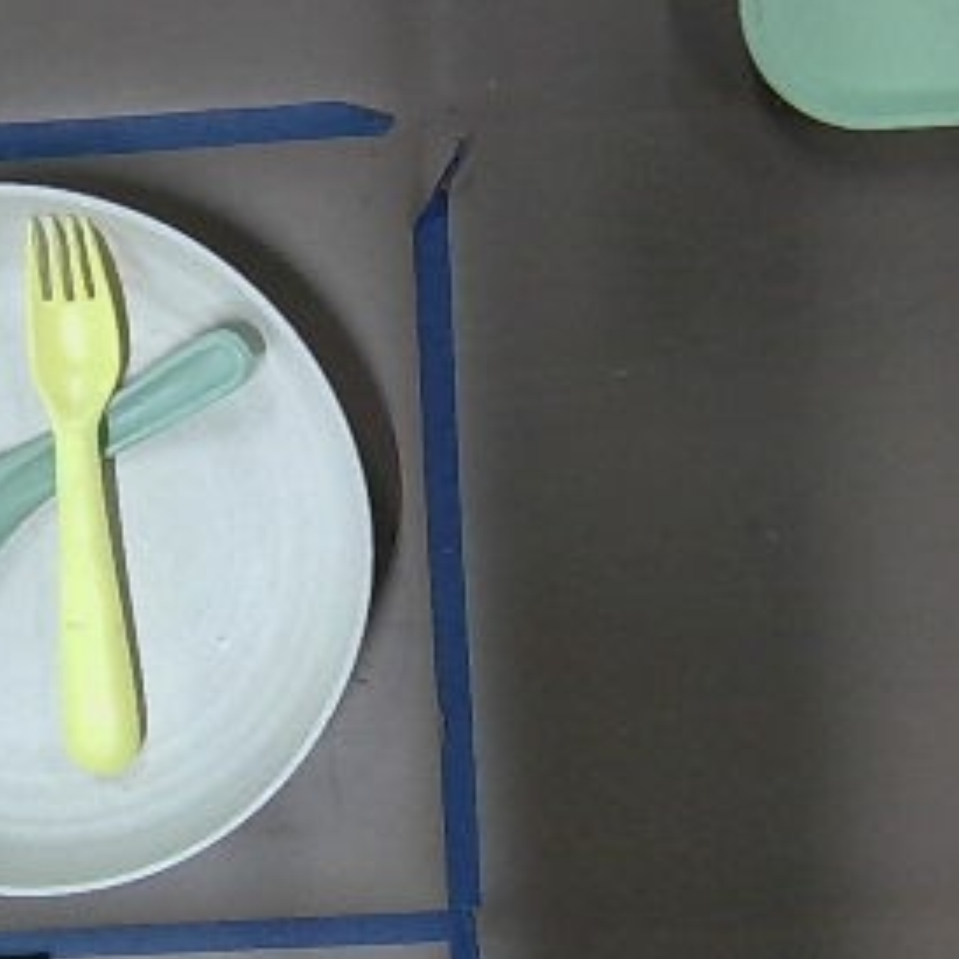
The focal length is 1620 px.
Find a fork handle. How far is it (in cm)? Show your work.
Location: (99, 652)
Edges: (76, 427), (108, 775)
Apparent size = √((108 - 76)² + (775 - 427)²) = 349 px
Real size ≈ 10.4 cm
Depth = focal length · real size / apparent size = 1620 · 10.4 / 349 = 48.3 cm
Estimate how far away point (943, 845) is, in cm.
48.1
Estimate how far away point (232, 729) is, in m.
0.476
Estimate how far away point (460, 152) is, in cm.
45.0
